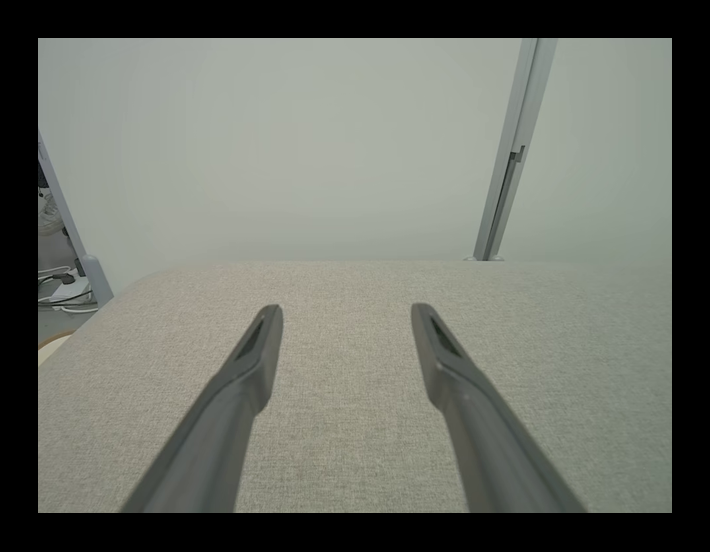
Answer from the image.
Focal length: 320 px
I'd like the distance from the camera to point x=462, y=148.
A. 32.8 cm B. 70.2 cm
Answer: B
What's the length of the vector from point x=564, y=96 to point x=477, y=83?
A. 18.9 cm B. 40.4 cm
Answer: A
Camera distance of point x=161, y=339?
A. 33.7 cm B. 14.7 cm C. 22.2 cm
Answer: A
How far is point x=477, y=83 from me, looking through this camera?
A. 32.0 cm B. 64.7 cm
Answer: B
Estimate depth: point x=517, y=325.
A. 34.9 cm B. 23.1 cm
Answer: A
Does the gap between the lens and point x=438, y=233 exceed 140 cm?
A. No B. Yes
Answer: A
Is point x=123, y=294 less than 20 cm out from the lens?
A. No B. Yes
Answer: A
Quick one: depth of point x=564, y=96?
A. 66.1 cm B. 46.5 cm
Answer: A
